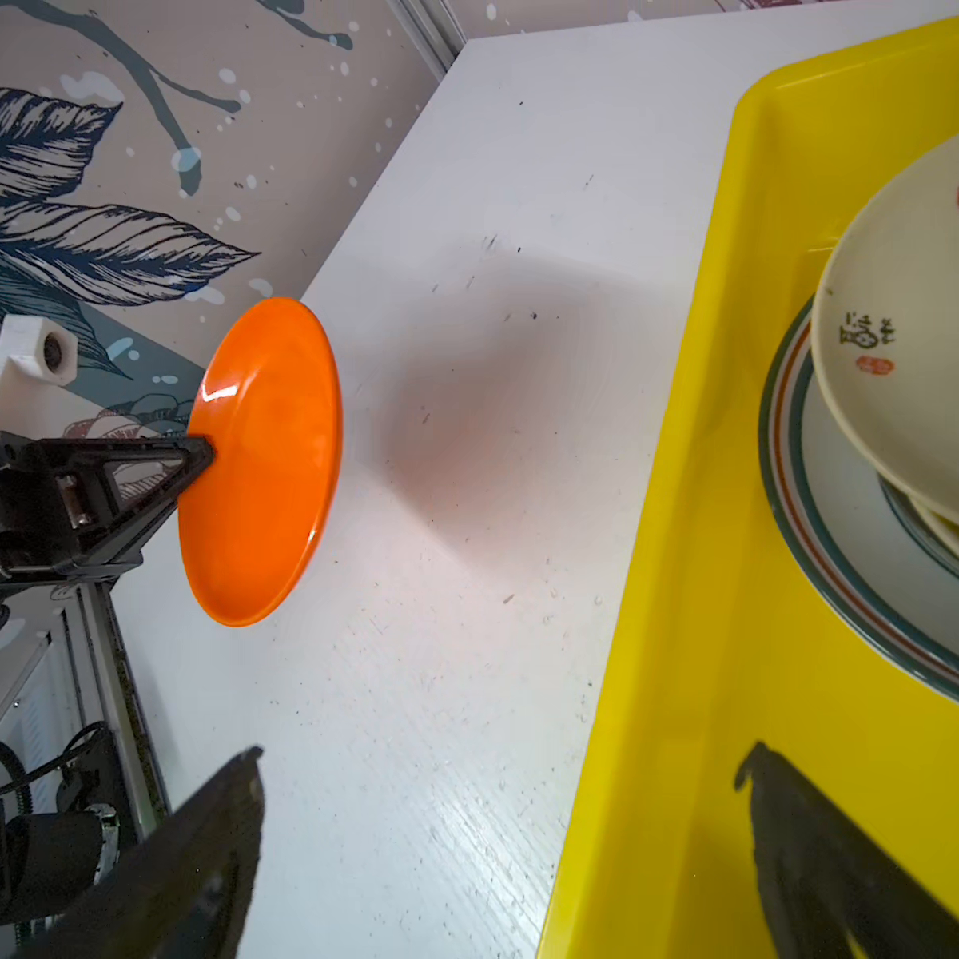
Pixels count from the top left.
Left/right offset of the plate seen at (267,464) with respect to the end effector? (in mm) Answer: Left: 120 mm
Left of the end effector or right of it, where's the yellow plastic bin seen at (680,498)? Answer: Right
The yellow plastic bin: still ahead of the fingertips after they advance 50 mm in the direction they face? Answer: Yep
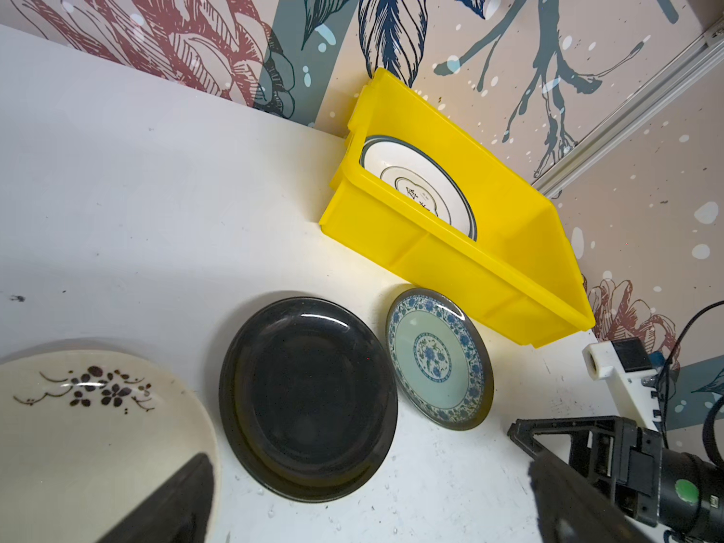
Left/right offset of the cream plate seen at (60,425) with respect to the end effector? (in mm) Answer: Left: 176 mm
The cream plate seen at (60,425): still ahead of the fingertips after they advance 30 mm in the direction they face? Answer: Yep
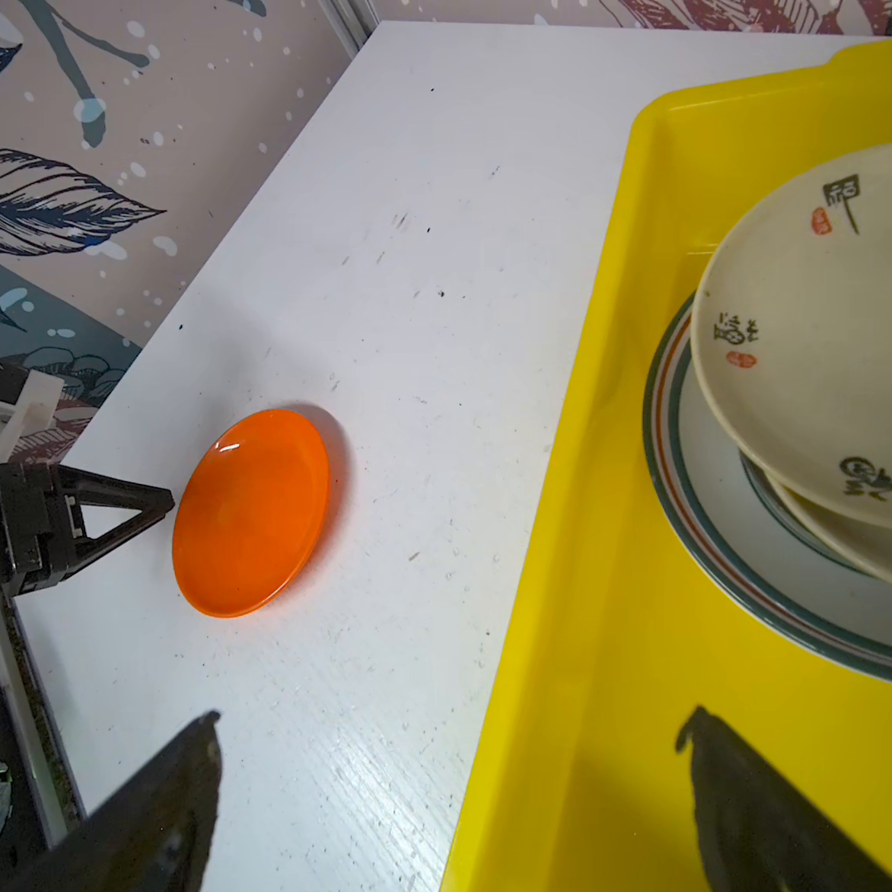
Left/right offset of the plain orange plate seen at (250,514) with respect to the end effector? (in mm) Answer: Left: 159 mm
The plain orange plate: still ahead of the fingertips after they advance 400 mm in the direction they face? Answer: Nope
